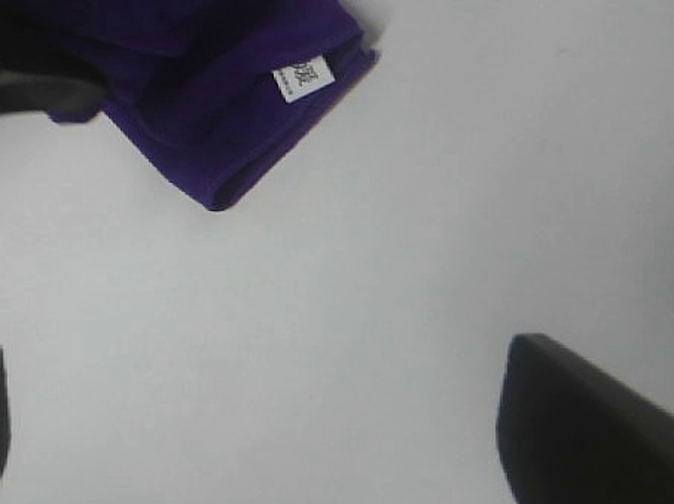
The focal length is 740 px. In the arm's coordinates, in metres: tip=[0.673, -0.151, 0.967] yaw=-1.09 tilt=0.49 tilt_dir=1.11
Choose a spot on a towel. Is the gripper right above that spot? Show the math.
Towel: at (176, 17)
Where the gripper would land: (385, 286)
Offset right in the picture ≈ -0.082 m
Offset up in the picture ≈ 0.113 m
Picture right, in the arm's axes = (cos(yaw), sin(yaw)) = (cos(-1.09), sin(-1.09)) = (0.462, -0.887)
Picture up, in the arm's axes = (-sin(yaw), cos(yaw)) = (0.887, 0.462)
Move = offset right × picture right + offset up × picture up = -0.082 × (0.462, -0.887) + 0.113 × (0.887, 0.462) = (0.062, 0.125) m
Target = tip + move = (0.673, -0.151) + (0.062, 0.125) = (0.735, -0.026) m
Distance to move = √(0.062² + 0.125²) = 0.140 m
Lined up (within 0.02 m)? 0.140 ≥ 0.02, so no
